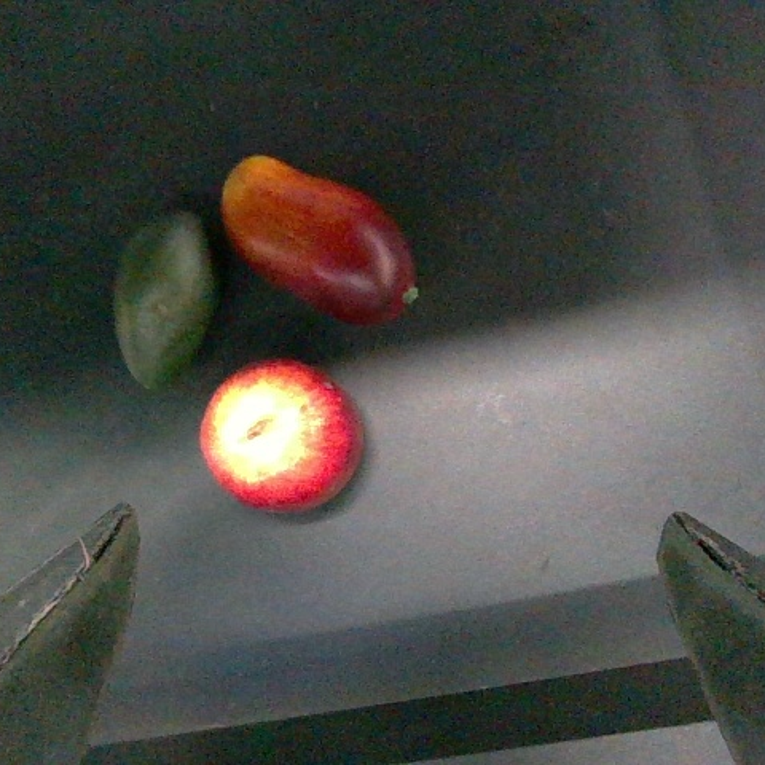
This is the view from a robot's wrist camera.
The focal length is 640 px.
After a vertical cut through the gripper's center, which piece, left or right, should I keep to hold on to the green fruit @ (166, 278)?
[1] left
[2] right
1

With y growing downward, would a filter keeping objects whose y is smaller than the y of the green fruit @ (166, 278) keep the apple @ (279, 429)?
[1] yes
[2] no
2

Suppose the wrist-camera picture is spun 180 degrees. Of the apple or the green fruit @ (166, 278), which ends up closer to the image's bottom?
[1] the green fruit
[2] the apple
1

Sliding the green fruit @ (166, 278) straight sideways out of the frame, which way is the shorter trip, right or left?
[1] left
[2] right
1

